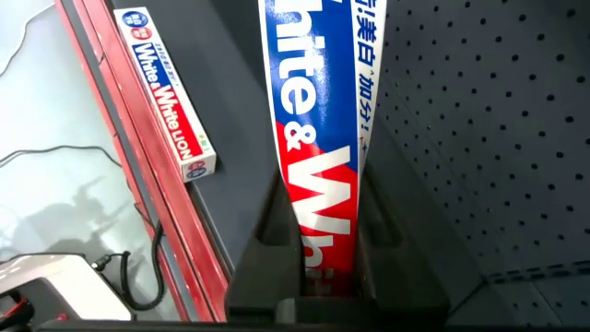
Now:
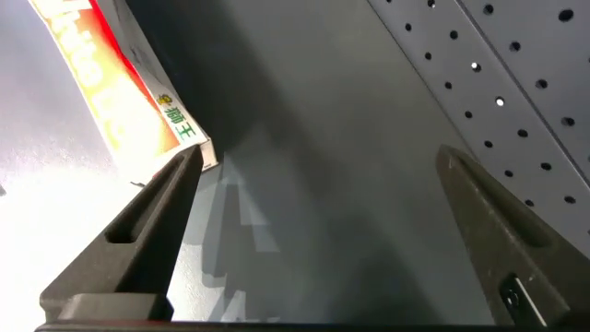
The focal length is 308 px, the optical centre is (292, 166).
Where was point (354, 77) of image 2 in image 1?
[377, 157]
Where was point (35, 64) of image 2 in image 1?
[244, 133]
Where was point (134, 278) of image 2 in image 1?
on the gripper
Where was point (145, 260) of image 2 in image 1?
on the gripper
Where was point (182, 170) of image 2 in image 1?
on the gripper
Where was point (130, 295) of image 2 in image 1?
on the gripper
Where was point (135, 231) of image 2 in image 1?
on the gripper
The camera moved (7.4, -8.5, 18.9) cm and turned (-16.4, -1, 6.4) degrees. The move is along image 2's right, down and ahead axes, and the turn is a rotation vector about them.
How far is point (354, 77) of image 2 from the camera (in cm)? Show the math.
In image 1: (377, 157)
Lens distortion: small
Without the rotation = (377, 157) rotated by (16.4, 1, -6.4) degrees = (381, 55)
Parallax in x = 381 - 354 = 27 px
Pixels from centre = 381 - 292 = 89 px
Depth = (focal length · move right - pixels from centre · move ahead) / parallax = (308 · 7.4 - 89 · 18.9) / 27 = (2279.2 - 1682.1) / 27 = 597.1 / 27 = 22.1 cm
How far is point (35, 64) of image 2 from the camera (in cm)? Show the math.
In image 1: (244, 133)
Lens distortion: small
Without the rotation = (244, 133) rotated by (16.4, 1, -6.4) degrees = (237, 45)
Parallax in x = 237 - 35 = 202 px
Pixels from centre = 237 - 292 = -55 px
Depth = (focal length · move right - pixels from centre · move ahead) / parallax = (308 · 7.4 - (-55) · 18.9) / 202 = (2279.2 - (-1039.5)) / 202 = 3318.7 / 202 = 16.4 cm
